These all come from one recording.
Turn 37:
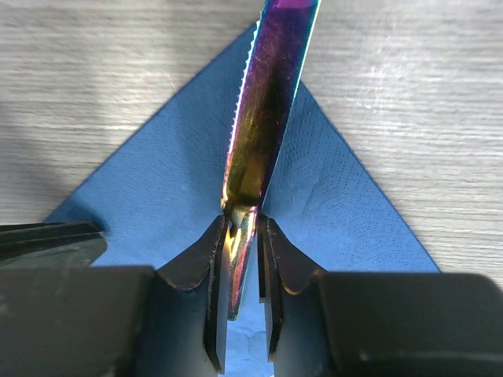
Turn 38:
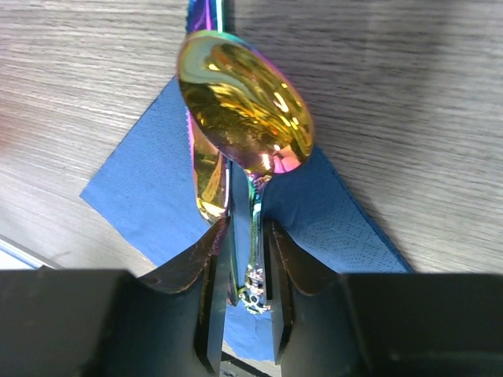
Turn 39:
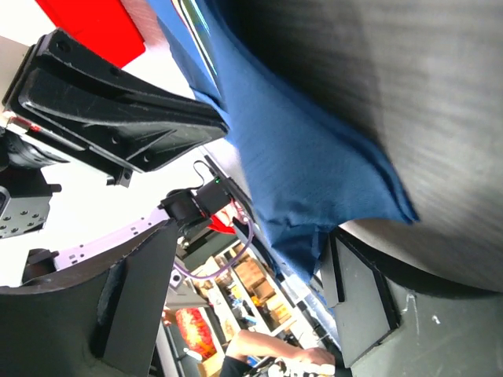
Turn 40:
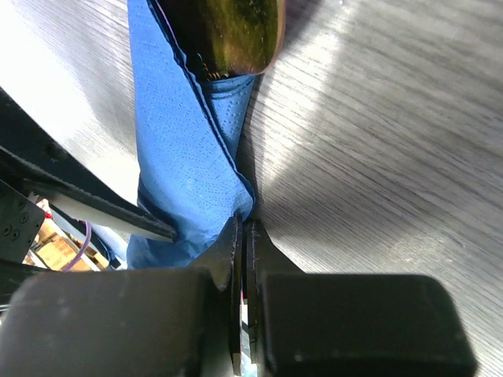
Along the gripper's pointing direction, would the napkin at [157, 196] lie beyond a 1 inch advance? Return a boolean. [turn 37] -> false
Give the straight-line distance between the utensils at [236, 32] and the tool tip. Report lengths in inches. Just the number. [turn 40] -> 3.6
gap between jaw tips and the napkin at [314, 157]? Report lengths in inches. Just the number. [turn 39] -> 2.3
